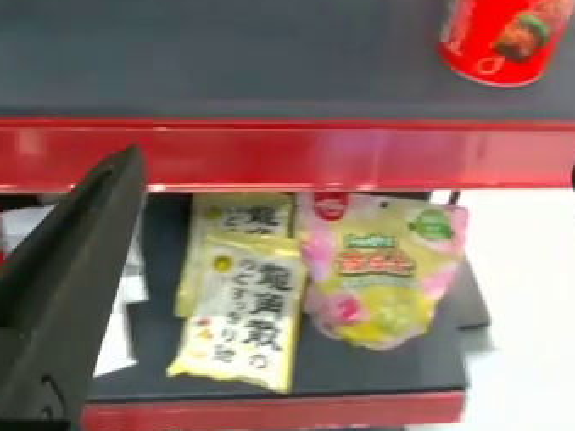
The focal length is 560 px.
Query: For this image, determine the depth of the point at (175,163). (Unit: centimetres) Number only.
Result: 29.6
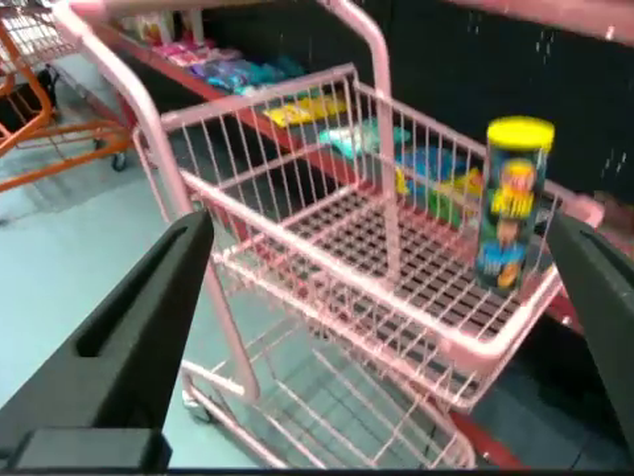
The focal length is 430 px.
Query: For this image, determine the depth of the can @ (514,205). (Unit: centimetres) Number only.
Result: 47.0
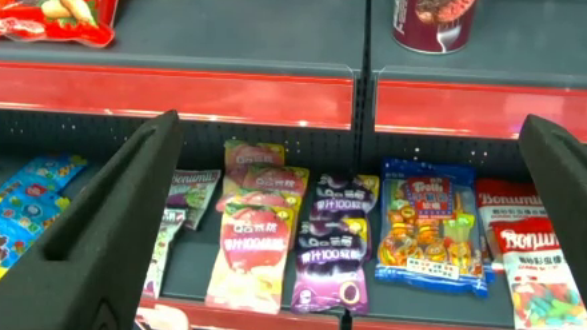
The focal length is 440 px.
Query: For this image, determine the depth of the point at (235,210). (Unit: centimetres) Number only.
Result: 70.8
